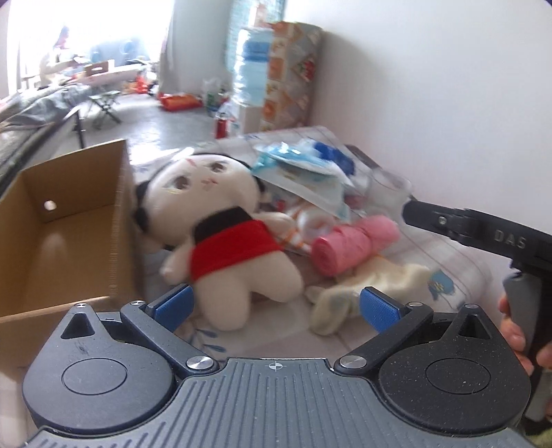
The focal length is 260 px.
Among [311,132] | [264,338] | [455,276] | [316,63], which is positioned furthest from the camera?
[316,63]

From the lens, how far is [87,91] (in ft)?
3.138

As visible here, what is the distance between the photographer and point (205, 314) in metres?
0.229

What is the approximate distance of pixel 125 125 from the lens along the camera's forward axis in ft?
5.855

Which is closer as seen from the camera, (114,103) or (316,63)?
(316,63)

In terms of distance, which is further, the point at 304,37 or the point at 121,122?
the point at 121,122

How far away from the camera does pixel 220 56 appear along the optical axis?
212.7 cm

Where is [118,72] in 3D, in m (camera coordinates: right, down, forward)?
(-1.518, -1.496, 1.791)

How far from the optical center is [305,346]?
0.232 metres

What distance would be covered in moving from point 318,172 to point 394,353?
0.916ft

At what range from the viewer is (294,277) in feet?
0.841

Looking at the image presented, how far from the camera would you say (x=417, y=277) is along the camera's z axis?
248 mm

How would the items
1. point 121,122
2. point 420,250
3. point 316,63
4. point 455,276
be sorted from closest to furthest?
point 455,276, point 420,250, point 316,63, point 121,122

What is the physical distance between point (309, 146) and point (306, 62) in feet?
2.170

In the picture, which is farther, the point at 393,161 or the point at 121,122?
the point at 121,122

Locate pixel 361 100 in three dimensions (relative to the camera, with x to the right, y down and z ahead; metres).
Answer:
(0.286, -0.443, 0.785)

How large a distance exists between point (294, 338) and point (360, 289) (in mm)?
81

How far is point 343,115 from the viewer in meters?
0.884

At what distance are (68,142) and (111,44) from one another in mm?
2261

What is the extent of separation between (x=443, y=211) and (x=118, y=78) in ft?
9.079

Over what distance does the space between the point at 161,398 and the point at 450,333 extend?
0.087 m

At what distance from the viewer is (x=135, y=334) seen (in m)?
0.076

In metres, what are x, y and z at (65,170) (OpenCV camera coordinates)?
(-0.344, -0.096, 0.307)
